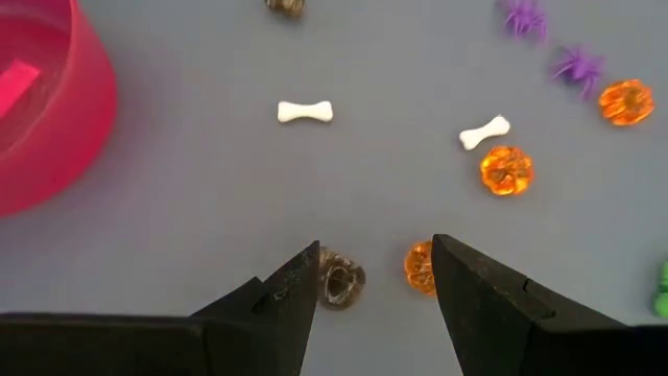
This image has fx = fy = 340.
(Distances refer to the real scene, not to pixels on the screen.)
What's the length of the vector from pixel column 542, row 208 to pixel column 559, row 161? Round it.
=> About 1 inch.
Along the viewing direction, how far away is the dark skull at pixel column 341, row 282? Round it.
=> About 5 inches.
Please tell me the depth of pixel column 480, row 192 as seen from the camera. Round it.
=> About 6 inches.
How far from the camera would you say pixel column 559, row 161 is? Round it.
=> About 7 inches.
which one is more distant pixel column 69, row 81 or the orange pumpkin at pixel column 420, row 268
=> The orange pumpkin at pixel column 420, row 268.
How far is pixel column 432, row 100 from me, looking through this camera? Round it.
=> About 7 inches.
